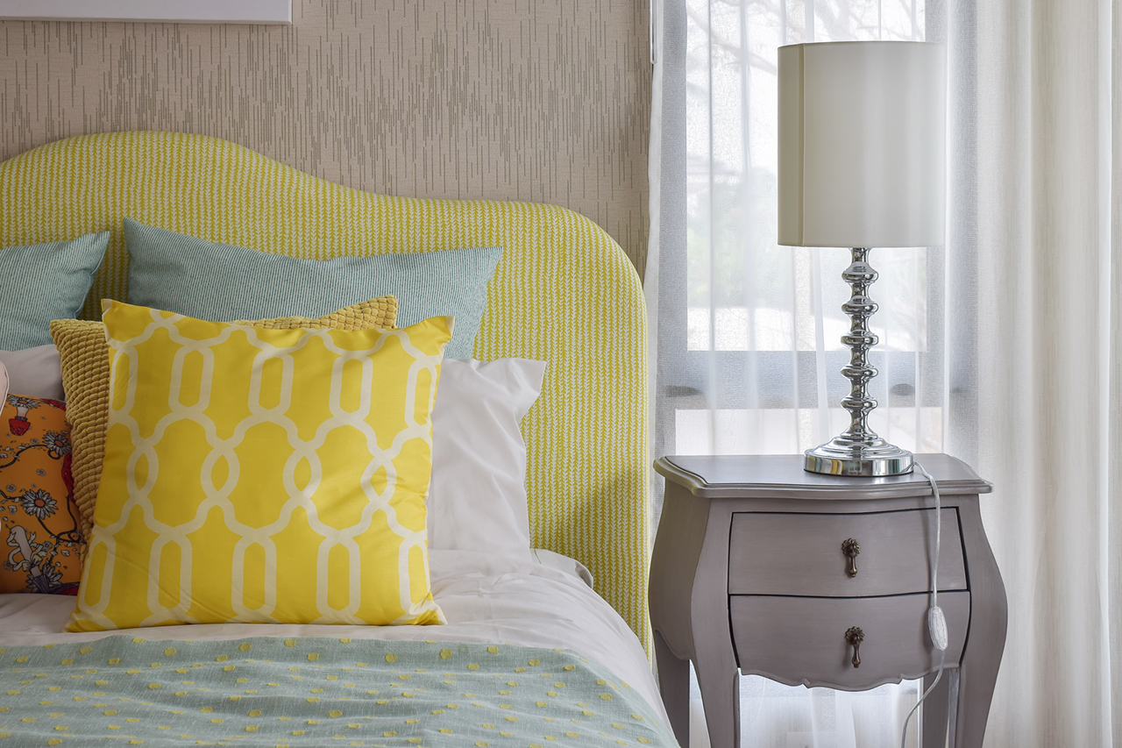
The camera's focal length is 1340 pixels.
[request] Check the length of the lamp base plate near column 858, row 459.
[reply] approx. 0.16 m
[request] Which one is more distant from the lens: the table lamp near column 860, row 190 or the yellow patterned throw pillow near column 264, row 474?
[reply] the table lamp
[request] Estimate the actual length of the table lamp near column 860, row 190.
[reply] approx. 0.63 m
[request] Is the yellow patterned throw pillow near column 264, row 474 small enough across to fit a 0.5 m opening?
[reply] yes
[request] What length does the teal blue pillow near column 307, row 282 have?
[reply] approx. 0.55 m
